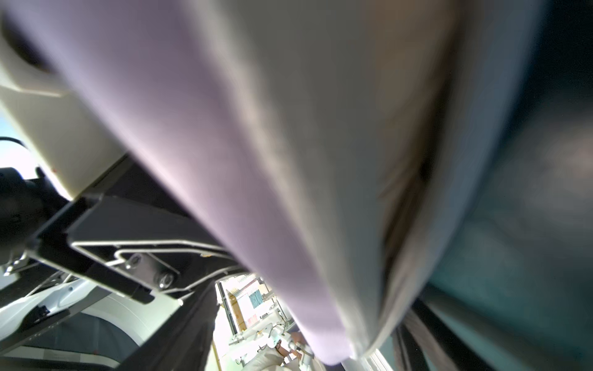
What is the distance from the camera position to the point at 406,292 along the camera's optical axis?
60 millimetres

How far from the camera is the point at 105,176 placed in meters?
0.108

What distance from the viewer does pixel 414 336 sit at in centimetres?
8.0

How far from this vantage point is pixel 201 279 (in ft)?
0.339

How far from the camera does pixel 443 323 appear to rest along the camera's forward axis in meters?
0.070

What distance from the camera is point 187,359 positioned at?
8.0 cm

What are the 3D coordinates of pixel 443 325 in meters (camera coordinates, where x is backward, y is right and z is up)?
(-0.068, 0.048, -0.046)

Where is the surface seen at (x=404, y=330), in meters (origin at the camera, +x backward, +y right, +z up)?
(-0.083, 0.043, -0.058)

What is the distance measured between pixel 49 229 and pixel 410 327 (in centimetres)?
15.7

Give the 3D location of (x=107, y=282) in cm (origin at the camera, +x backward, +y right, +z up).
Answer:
(-10.3, -9.4, -4.9)

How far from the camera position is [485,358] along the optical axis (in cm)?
6.1

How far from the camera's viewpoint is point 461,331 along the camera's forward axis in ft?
0.211

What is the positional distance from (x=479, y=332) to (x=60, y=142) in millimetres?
165

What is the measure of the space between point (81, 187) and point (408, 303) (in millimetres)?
148

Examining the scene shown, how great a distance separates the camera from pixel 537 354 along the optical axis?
4.6 centimetres
